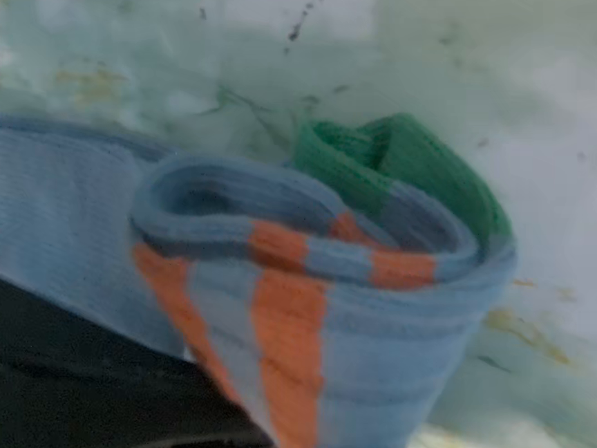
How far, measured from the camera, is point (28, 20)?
12.9 cm

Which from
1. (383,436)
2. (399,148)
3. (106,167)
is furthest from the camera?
(106,167)

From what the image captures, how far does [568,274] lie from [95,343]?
91 mm

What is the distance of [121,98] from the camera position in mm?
124

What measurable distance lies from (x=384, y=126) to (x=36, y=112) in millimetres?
100

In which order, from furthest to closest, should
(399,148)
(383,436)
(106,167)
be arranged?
(106,167) → (399,148) → (383,436)

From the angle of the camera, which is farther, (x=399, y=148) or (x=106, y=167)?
(x=106, y=167)

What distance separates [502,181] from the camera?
0.094 metres

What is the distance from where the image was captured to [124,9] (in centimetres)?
11.7

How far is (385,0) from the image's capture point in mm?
94

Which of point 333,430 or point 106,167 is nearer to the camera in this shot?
point 333,430

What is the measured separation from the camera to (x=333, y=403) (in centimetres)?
7.1

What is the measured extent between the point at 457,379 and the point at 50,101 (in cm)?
12.8

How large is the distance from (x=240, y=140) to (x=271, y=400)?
0.197ft

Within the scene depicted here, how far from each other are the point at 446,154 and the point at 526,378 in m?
0.051

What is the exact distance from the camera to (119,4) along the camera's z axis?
118 millimetres

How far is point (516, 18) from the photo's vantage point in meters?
0.086

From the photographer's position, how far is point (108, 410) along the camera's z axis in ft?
0.247

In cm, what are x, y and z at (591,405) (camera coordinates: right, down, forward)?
(6.3, 3.7, 9.7)

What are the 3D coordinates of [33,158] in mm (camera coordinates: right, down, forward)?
(-72, -17, 130)

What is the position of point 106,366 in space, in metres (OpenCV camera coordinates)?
(-0.032, 0.022, 0.081)
